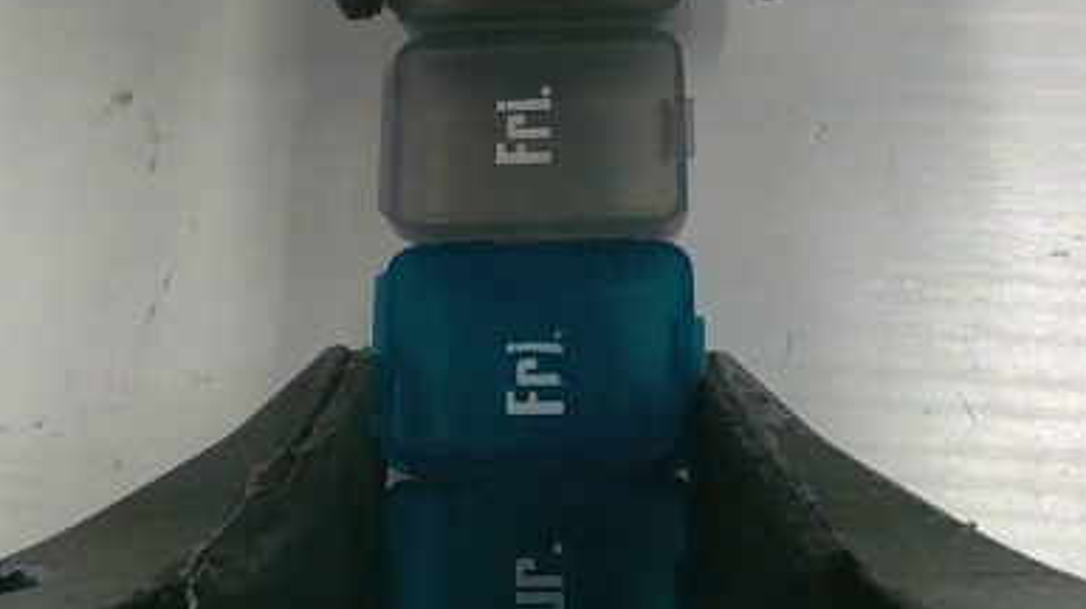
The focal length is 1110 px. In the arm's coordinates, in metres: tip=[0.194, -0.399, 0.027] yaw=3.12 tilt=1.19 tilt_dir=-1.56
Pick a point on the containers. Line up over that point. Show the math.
Containers: pixel (534, 136)
Spot straight below the gripper: (540, 379)
Gap right in the image ~ 0.000 m
Gap up in the image ~ 0.028 m
Image right, in the arm's axes = (cos(yaw), sin(yaw)) = (cos(3.12), sin(3.12)) = (-1.000, 0.022)
Image up, in the arm's axes = (-sin(yaw), cos(yaw)) = (-0.022, -1.000)
Move = gap right * image right + gap up * image up = 0.000 * (-1.000, 0.022) + 0.028 * (-0.022, -1.000) = (-0.001, -0.028) m
Goal = tip + move = (0.194, -0.399) + (-0.001, -0.028) = (0.193, -0.427) m
Length of the move = sqrt((-0.001)**2 + (-0.028)**2) = 0.028 m
Already lined up (within 0.02 m)? 0.028 >= 0.02, so no
